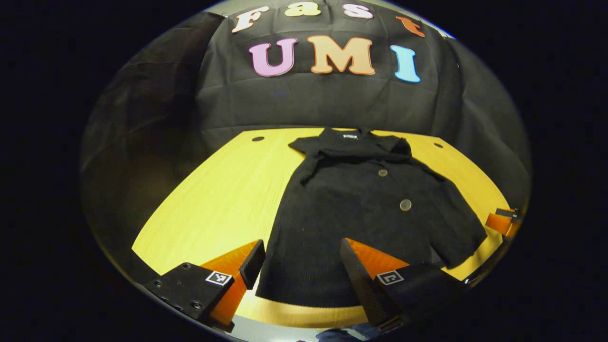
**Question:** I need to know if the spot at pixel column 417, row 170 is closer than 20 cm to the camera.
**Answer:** No.

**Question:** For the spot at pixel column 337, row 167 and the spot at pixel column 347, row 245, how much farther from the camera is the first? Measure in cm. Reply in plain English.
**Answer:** The spot at pixel column 337, row 167 is farther by 20.8 cm.

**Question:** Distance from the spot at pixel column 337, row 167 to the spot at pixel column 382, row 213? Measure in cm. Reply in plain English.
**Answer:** 15.7 cm or so.

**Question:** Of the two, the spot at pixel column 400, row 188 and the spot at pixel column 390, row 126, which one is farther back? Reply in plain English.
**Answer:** Farther: the spot at pixel column 390, row 126

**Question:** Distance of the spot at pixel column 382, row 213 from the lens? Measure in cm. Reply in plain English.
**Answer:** 20.7 cm from the camera.

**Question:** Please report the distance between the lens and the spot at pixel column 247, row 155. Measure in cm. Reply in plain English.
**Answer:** It's about 43.3 cm away.

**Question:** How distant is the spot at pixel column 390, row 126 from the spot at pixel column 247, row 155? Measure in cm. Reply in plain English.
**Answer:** I'd say 70.3 cm.

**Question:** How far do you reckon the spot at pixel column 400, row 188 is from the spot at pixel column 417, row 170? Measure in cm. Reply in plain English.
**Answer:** 11.4 cm

